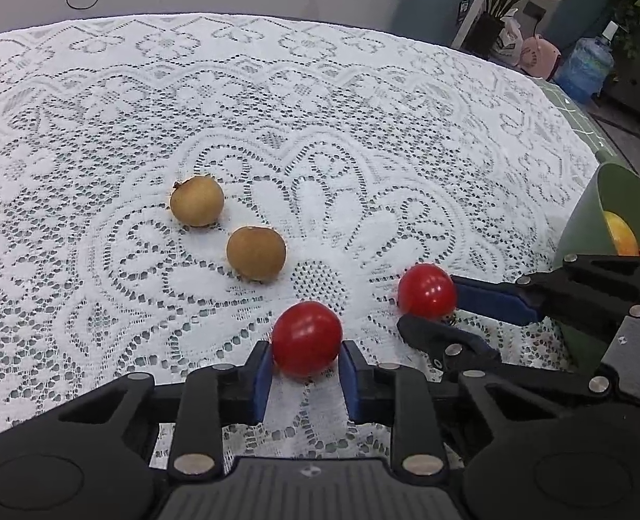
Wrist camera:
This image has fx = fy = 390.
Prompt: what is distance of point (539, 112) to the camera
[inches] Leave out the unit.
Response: 17.0

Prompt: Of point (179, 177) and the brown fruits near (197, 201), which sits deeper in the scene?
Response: point (179, 177)

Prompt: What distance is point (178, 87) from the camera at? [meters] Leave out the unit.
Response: 0.263

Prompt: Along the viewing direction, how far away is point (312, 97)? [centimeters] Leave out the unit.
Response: 29.4

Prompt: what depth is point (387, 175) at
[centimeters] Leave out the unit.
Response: 26.3

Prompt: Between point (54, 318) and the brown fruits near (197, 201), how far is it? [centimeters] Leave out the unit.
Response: 9.2

